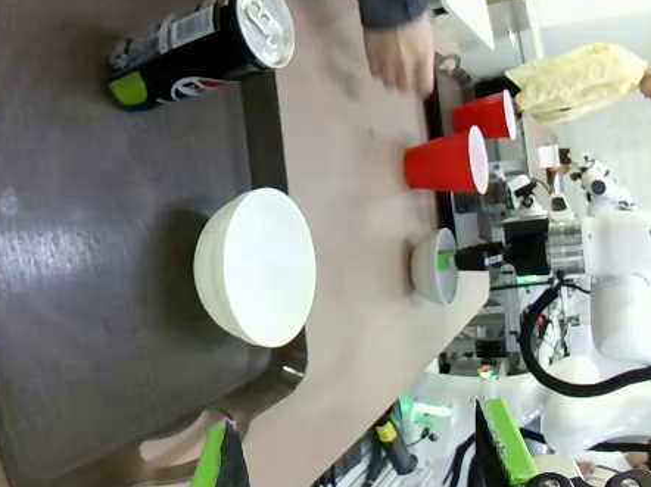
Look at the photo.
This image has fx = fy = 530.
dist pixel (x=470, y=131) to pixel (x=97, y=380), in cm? I get 55.6 centimeters.
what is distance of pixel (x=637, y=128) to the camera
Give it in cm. Estimated at 368.2 centimeters.
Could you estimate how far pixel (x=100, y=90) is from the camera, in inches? About 12.6 inches.
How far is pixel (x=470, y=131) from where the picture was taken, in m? Depth: 0.685 meters.
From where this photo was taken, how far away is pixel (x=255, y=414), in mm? Around 401 millimeters.
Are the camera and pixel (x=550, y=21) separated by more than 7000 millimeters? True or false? false
